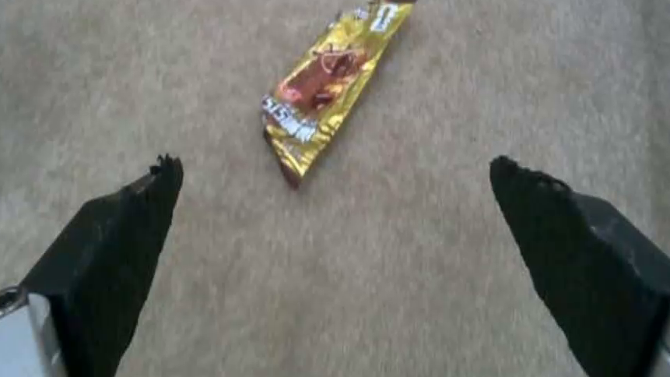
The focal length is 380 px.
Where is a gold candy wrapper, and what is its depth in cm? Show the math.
Pixel: (304, 110)
Endpoints: (303, 55), (358, 95)
Size in pixels = √((358 - 303)² + (95 - 55)²) = 68 px
Physical size ≈ 6.7 cm
Depth = focal length · physical size / size in pixels = 380 · 6.7 / 68 = 37.4 cm
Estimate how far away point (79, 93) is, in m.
0.360
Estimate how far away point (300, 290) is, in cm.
28.9
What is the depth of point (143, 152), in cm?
33.5
